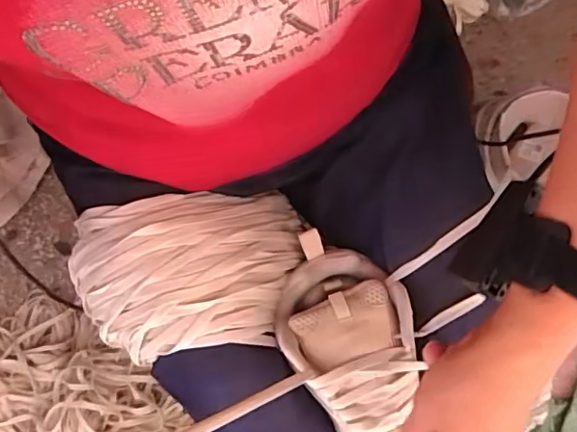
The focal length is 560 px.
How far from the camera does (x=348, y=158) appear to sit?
0.463 m

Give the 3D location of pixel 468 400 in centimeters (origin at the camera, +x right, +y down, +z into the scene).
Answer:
(9.4, 9.7, 29.3)

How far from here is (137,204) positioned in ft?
1.399

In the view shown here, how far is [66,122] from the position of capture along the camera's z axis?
370 millimetres

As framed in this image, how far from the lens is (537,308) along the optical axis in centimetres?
27.0

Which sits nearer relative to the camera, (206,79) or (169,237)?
(206,79)

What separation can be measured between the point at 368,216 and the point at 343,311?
0.274ft

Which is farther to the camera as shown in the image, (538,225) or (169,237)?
(169,237)

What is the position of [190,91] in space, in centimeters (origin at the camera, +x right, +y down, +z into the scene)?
(-4.8, -6.1, 27.1)

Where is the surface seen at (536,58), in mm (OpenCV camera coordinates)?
(428, -272, 961)

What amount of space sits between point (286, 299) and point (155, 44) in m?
0.276

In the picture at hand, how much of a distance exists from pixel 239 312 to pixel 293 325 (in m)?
0.043

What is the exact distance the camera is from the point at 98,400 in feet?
2.501

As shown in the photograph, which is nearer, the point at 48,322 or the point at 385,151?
the point at 385,151

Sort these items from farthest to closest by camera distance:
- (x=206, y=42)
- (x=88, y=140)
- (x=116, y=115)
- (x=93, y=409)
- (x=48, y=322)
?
(x=48, y=322) > (x=93, y=409) > (x=88, y=140) > (x=116, y=115) > (x=206, y=42)

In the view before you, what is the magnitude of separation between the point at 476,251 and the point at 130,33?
0.754 feet

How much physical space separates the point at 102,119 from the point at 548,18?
87.8cm

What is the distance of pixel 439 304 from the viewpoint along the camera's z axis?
16.44 inches

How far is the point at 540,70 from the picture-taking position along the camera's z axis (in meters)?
0.954

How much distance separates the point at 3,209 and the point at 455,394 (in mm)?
798

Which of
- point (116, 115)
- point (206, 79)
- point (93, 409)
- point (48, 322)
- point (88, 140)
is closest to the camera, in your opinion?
point (206, 79)

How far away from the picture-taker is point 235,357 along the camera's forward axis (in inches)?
17.70

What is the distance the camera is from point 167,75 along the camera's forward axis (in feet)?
0.824
